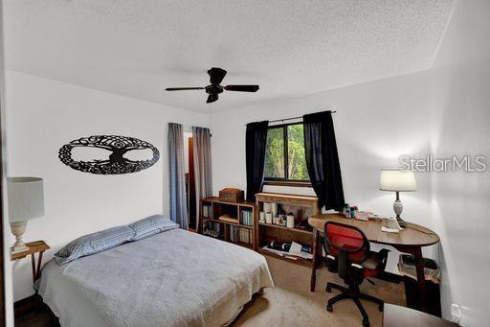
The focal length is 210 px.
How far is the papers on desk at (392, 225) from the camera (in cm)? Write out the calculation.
Opposite edges: (381, 227), (401, 227)
True span ≈ 20.8 cm
Span in the image = 401 − 381 = 20 px
Depth = focal length × true span ÷ span in the image = 210 × 20.8 ÷ 20 = 218.4 cm
